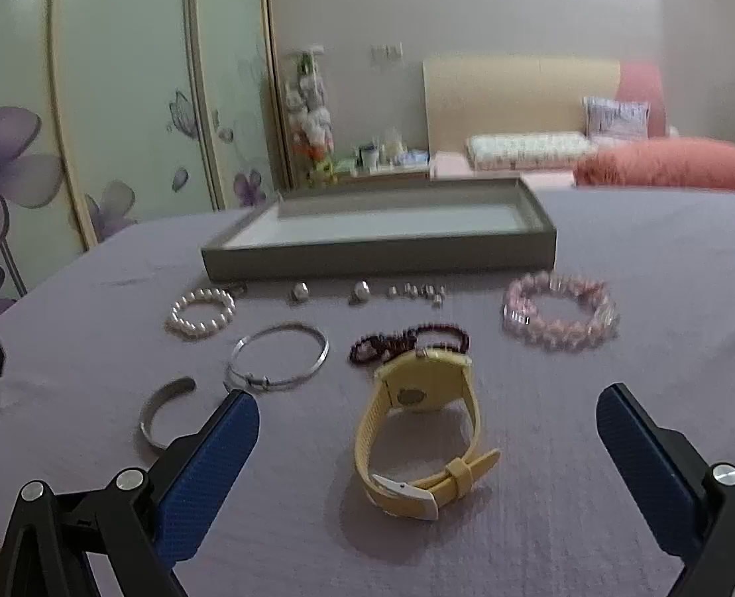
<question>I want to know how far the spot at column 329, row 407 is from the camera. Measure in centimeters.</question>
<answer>21.9 centimeters</answer>
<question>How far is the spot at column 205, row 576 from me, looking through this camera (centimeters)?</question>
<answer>13.2 centimeters</answer>
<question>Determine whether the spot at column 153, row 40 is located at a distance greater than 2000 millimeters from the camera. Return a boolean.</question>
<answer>false</answer>
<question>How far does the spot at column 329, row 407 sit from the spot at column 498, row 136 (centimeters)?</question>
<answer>222.8 centimeters</answer>
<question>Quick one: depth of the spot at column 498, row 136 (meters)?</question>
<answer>2.082 meters</answer>
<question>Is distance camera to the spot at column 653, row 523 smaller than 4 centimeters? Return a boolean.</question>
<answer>false</answer>
